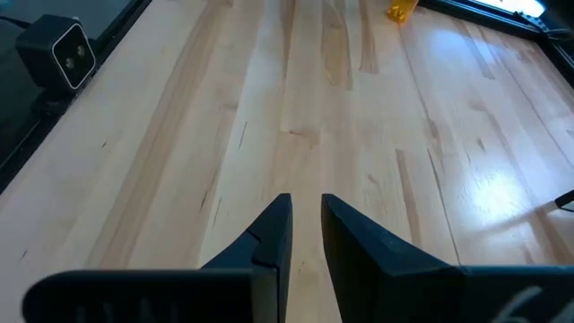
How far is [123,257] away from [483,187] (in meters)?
0.358

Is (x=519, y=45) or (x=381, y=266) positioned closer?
(x=381, y=266)

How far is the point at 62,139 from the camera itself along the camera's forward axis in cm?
23.4

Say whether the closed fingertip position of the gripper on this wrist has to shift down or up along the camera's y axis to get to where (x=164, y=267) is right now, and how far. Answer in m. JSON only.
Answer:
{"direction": "down", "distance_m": 0.054}

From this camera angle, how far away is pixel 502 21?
1.994 ft

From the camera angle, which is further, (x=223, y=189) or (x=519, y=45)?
(x=519, y=45)

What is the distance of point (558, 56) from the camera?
586 mm

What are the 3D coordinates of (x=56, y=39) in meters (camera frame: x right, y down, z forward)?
(-0.182, -0.096, 0.229)

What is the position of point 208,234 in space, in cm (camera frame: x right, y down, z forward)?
(-5.8, 5.5, 22.0)

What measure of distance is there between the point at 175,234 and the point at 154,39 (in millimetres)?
238

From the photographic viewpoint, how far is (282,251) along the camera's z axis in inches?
2.58

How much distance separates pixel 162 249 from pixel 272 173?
0.357ft

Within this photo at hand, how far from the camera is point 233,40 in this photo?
1.210 ft

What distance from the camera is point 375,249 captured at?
0.217 feet

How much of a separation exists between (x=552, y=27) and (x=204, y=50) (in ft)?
2.476

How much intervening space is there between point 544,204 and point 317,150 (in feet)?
0.906

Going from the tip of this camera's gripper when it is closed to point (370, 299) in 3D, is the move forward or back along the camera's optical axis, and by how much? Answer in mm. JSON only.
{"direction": "back", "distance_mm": 45}

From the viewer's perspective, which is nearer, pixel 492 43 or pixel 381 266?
pixel 381 266

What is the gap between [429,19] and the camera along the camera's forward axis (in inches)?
22.10

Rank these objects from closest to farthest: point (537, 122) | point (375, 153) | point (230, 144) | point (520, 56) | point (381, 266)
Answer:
point (381, 266) → point (230, 144) → point (375, 153) → point (537, 122) → point (520, 56)

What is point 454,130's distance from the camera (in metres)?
0.372

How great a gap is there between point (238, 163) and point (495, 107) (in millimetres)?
402

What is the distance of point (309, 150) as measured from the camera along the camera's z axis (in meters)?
0.293

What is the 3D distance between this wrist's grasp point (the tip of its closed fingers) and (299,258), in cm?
13.0

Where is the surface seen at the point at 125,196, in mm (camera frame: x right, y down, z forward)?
(-122, 26, 221)

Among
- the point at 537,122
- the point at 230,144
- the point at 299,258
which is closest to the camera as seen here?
the point at 299,258

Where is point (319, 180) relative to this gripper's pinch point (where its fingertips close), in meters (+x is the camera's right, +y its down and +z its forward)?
(0.021, -0.001, 0.166)
